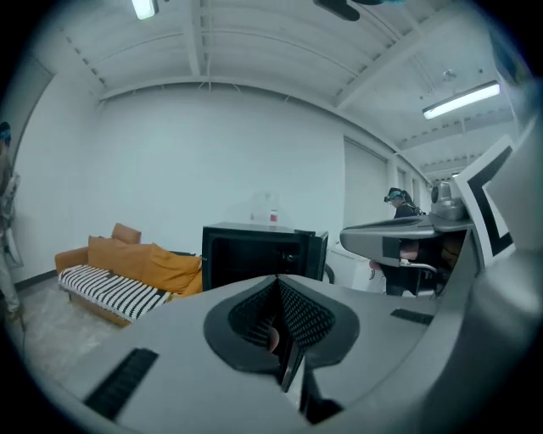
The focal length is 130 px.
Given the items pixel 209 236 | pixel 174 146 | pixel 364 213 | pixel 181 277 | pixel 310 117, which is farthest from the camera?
pixel 364 213

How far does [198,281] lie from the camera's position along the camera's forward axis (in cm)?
84.4

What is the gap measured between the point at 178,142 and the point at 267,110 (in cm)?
109.4

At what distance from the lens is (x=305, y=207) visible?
140.1 cm

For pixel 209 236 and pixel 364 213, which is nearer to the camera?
pixel 209 236

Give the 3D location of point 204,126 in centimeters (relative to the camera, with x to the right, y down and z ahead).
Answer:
(-76.9, -98.1, 113.9)

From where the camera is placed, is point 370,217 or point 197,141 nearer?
point 197,141

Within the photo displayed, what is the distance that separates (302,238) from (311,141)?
1485 mm

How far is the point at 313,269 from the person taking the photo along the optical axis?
38.8 cm

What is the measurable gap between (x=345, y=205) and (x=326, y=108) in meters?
1.39

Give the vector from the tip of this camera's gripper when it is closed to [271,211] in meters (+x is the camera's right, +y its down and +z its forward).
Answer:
(-0.027, -0.092, 1.056)

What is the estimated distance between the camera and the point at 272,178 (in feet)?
4.34

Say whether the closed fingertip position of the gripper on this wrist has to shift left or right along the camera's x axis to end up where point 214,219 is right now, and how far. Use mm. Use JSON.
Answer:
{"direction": "left", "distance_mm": 597}

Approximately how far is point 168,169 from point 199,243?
84.7cm

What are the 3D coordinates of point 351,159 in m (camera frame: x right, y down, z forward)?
(1.203, -0.870, 1.719)

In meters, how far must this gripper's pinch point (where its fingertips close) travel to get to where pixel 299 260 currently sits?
0.34

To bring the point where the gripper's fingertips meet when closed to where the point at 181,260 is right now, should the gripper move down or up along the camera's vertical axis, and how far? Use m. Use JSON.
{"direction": "down", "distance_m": 0.345}

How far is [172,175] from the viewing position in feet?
3.54

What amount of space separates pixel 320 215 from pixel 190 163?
1.53m

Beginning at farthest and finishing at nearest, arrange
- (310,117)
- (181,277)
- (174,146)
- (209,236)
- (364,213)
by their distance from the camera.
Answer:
1. (364,213)
2. (310,117)
3. (174,146)
4. (181,277)
5. (209,236)

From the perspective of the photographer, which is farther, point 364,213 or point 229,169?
point 364,213

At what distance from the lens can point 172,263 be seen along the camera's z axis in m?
0.90

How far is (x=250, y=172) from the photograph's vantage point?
1270 mm

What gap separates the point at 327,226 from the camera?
1.48m

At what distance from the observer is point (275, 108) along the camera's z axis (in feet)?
4.36

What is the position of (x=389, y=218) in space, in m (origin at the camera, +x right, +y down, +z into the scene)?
(2.213, 0.050, 1.982)

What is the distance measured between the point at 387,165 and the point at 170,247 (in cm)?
371.4
